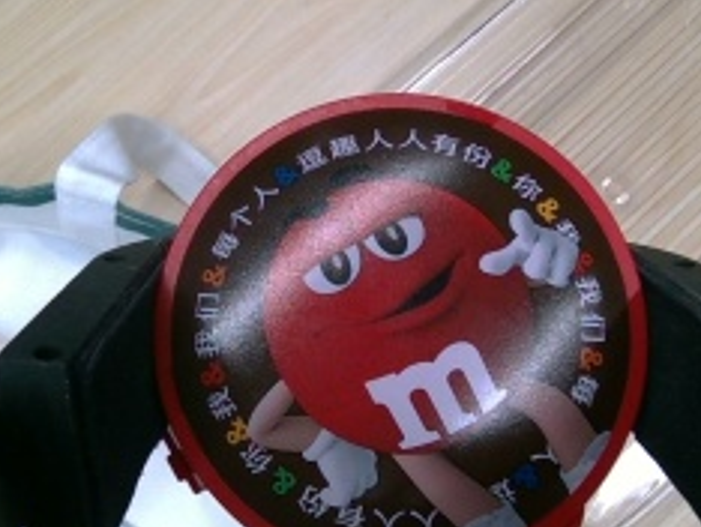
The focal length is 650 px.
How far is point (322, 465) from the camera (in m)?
0.08
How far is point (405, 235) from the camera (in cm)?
8.6
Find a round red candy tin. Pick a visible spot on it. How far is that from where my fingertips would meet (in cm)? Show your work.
Where the fingertips would meet: pixel (403, 327), depth ≈ 11.4 cm
Round red candy tin: pixel (402, 327), depth ≈ 8.5 cm
Ahead = object depth − fingertip depth = 8.5 − 11.4 = -2.9 cm
Right of the fingertips ≈ -0.2 cm
Down from the fingertips ≈ -0.2 cm
Total distance = √(ahead² + right² + down²) = √((-2.9)² + (-0.2)² + (-0.2)²) = 2.9 cm
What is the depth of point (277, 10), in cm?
32.7
